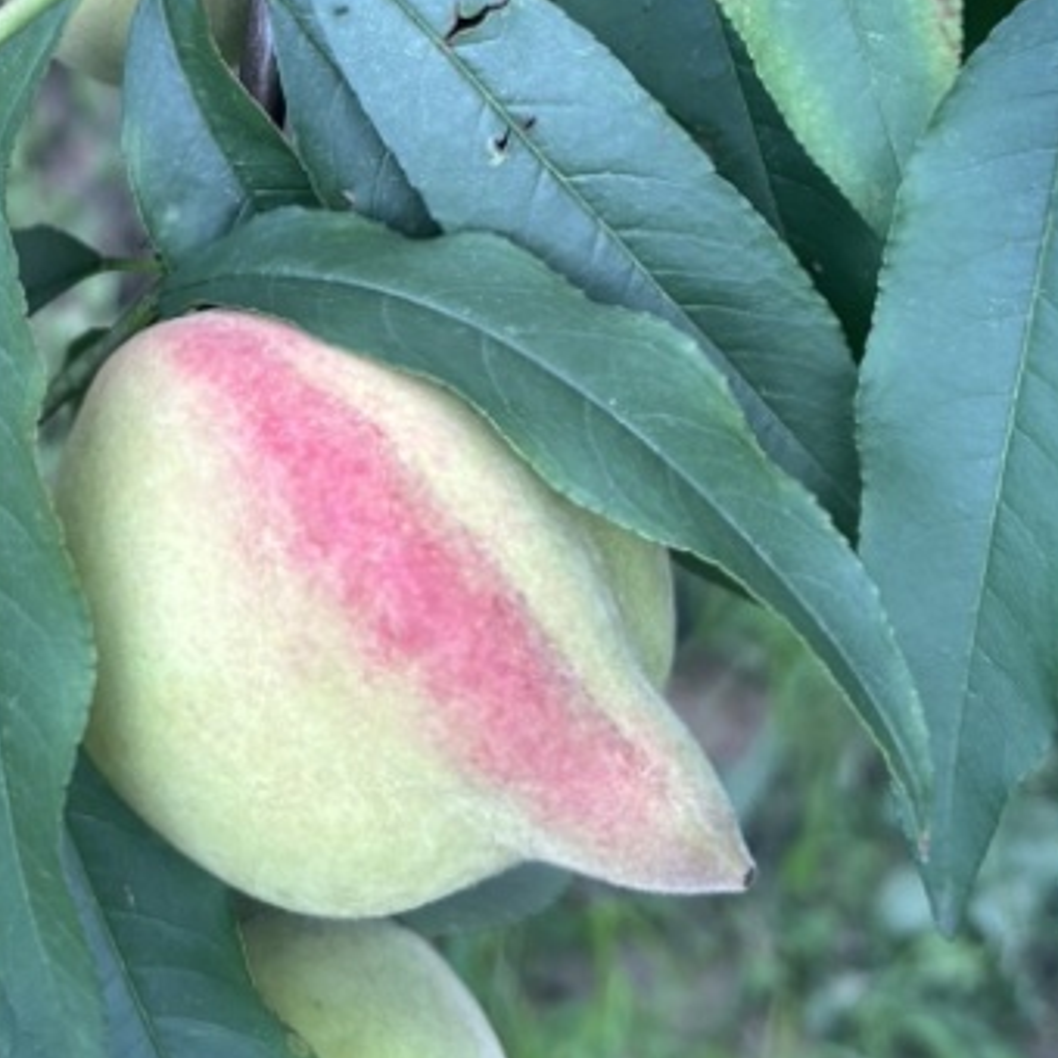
viewer distance to the green peach seen at 359,639: 18.9 inches.
depth to the spot at pixel 458,4: 19.5 inches.
camera depth of the spot at pixel 346,866: 19.4 inches.
3D dist the green peach seen at 359,639 to the spot at pixel 346,866: 1.1 inches.
